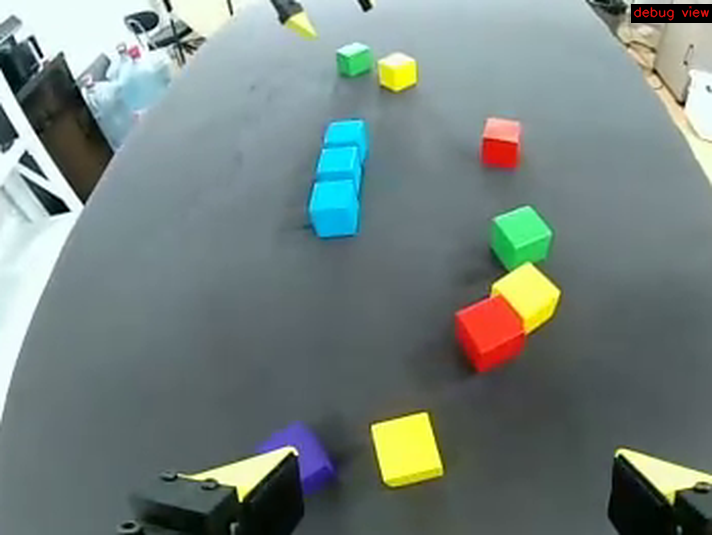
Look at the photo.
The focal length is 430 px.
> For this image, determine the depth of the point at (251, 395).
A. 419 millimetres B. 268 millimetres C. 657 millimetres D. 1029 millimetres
B
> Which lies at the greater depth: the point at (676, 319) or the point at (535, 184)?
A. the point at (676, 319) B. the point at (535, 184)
B
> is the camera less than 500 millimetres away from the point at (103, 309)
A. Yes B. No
A
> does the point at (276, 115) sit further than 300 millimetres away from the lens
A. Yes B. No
A
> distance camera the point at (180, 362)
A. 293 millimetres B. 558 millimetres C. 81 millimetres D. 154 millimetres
A
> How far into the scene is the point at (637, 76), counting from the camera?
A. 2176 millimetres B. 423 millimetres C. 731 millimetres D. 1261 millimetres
B
